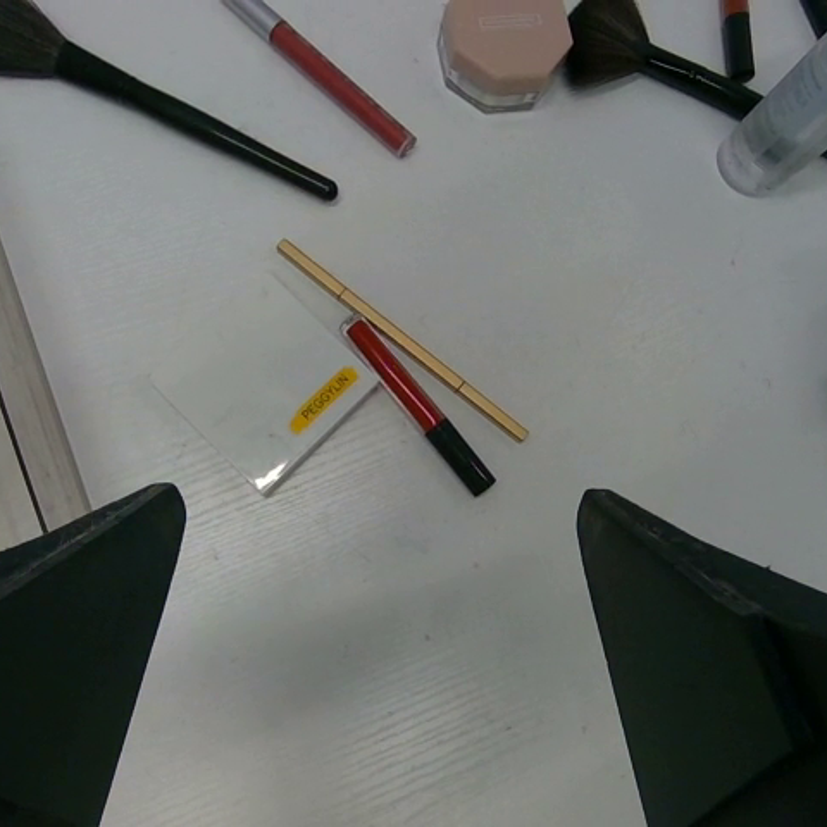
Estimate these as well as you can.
Fingertips: closer than 24 centimetres to the long brush at (23, 43)? (yes/no)
no
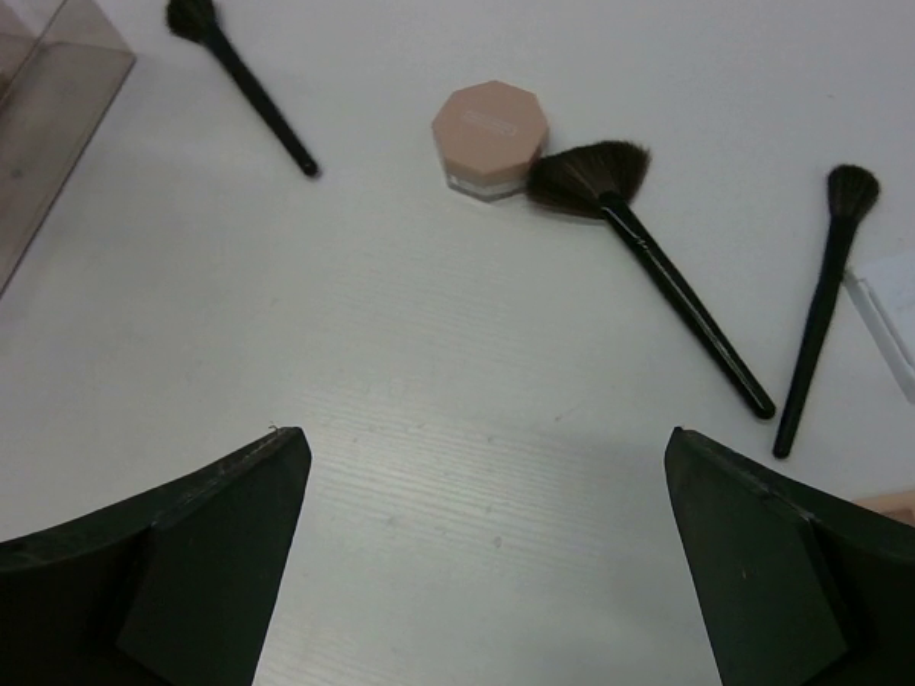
Fingertips: closer than 10 centimetres to the slim brush at (595, 180)? (yes/no)
no
